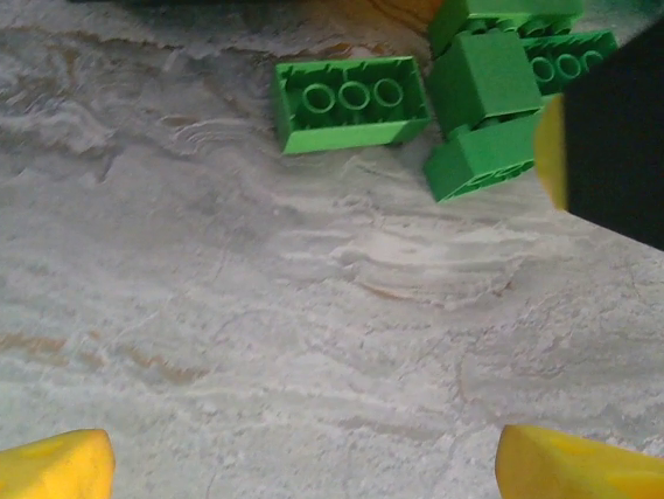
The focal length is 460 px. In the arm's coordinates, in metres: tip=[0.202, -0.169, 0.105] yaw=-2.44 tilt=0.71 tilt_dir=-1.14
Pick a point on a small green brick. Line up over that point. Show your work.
Small green brick: at (561, 59)
Going straight down, the gripper lands at: (249, 421)
Gap right in the image ≈ 0.146 m
Gap up in the image ≈ 0.170 m
Image right, in the arm's axes = (cos(yaw), sin(yaw)) = (cos(-2.44), sin(-2.44)) = (-0.764, -0.645)
Image up, in the arm's axes = (-sin(yaw), cos(yaw)) = (0.645, -0.764)
Move = gap right · image right + gap up · image up = 0.146 · (-0.764, -0.645) + 0.170 · (0.645, -0.764) = (-0.002, -0.224) m
New position = tip + move = (0.202, -0.169) + (-0.002, -0.224) = (0.200, -0.393) m
Distance to move = √((-0.002)² + (-0.224)²) = 0.224 m
Already lined up (within 0.02 m)? 0.224 ≥ 0.02, so no
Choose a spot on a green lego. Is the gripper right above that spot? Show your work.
Green lego: at (367, 102)
Going straight down, the gripper lands at: (249, 421)
Gap right in the image ≈ 0.042 m
Gap up in the image ≈ 0.131 m
Image right, in the arm's axes = (cos(yaw), sin(yaw)) = (cos(-2.44), sin(-2.44)) = (-0.764, -0.645)
Image up, in the arm's axes = (-sin(yaw), cos(yaw)) = (0.645, -0.764)
Move = gap right · image right + gap up · image up = 0.042 · (-0.764, -0.645) + 0.131 · (0.645, -0.764) = (0.052, -0.127) m
New position = tip + move = (0.202, -0.169) + (0.052, -0.127) = (0.254, -0.296) m
Distance to move = √(0.052² + (-0.127)²) = 0.137 m
Lined up (within 0.02 m)? 0.137 ≥ 0.02, so no
